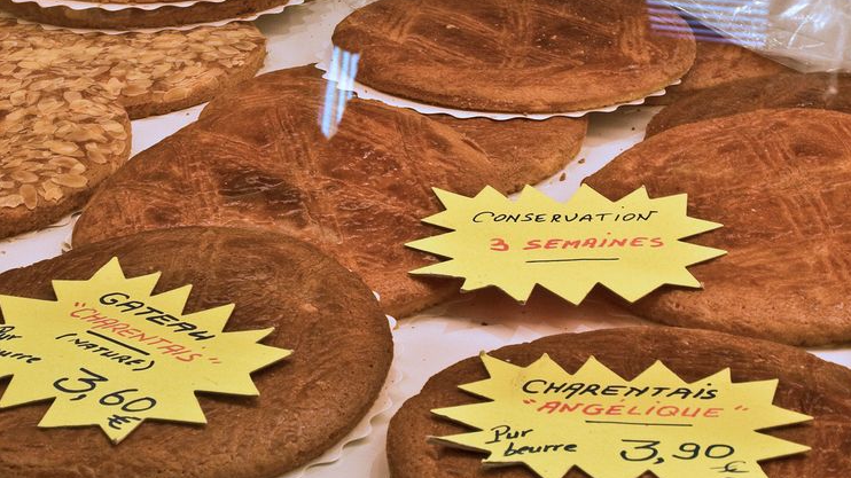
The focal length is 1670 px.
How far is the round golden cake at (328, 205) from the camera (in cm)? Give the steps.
Edge pixels: (74, 243), (583, 122)
Physical size ≈ 24.4 cm
Apparent size = √((583 - 74)² + (243 - 122)²) = 523 px
Distance from the camera = focal length · physical size / apparent size = 1670 · 24.4 / 523 = 77.9 cm
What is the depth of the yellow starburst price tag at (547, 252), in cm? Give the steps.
Edge pixels: (434, 256), (721, 250)
Physical size ≈ 12.1 cm
Apparent size = √((721 - 434)² + (256 - 250)²) = 287 px
Distance from the camera = focal length · physical size / apparent size = 1670 · 12.1 / 287 = 70.4 cm
